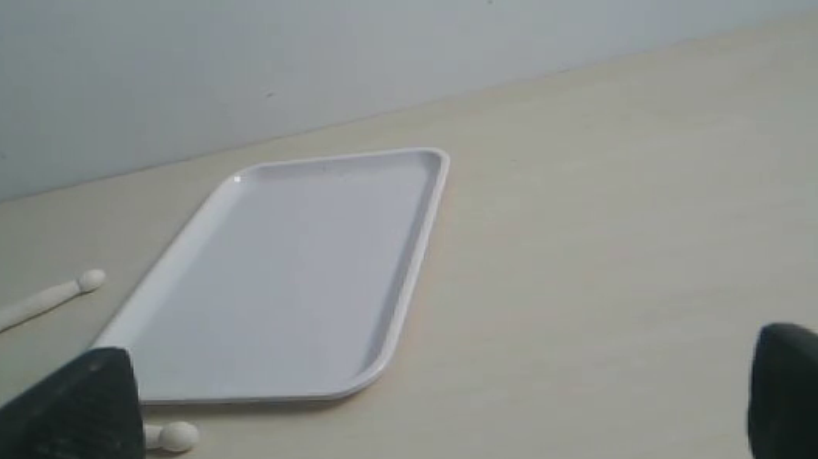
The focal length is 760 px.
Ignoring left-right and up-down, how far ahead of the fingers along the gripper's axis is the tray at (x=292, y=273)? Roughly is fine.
Something like 14 inches.
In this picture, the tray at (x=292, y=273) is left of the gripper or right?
From what I can see, left.
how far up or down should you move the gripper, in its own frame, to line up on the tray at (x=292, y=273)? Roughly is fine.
The gripper should go 6 inches down.
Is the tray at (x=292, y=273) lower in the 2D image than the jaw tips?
No.
